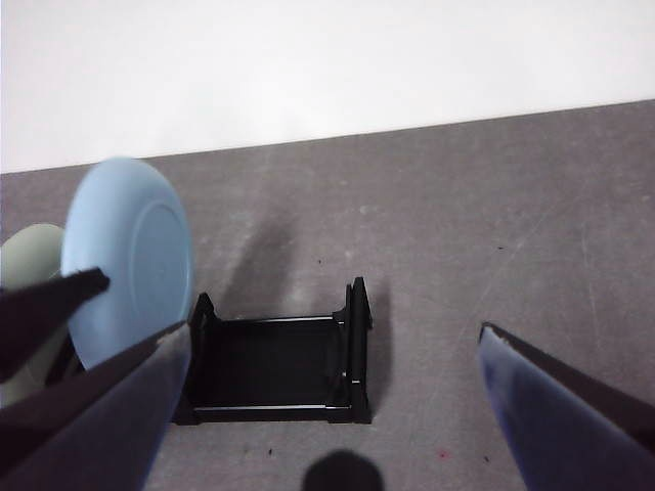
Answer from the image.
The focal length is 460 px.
With this view, which vertical direction should the gripper go to avoid bumping into the rack seen at column 276, row 372?
(A) down
(B) up
-> (B)
Which horizontal direction in the frame leads the rack seen at column 276, row 372 to the blue plate seen at column 128, row 256?
(A) right
(B) left
-> (B)
On screen, must the blue plate seen at column 128, row 256 move down or up to reach the rack seen at column 276, row 372?
(A) down
(B) up
-> (A)
